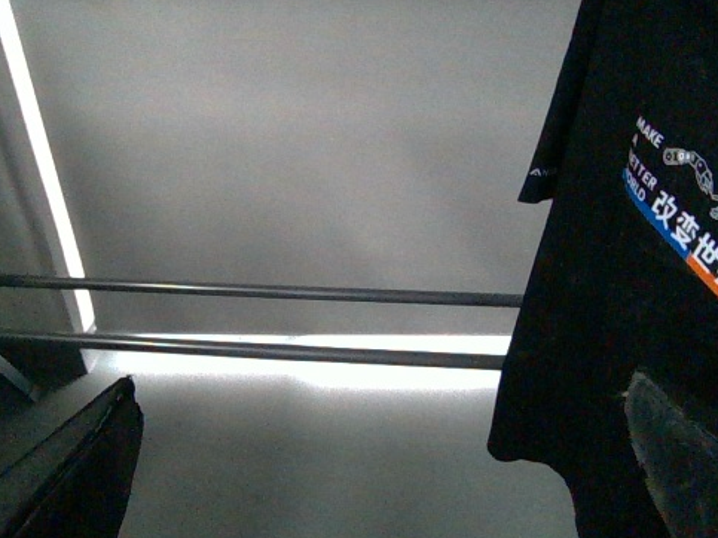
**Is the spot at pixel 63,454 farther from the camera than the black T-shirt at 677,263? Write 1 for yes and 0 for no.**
0

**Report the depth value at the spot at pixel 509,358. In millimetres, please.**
877 millimetres

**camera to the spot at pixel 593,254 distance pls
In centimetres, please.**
72.0 centimetres

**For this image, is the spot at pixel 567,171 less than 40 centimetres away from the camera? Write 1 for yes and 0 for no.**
0

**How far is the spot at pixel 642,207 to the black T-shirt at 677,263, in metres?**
0.074 metres

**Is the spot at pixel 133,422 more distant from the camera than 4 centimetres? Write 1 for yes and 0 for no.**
1

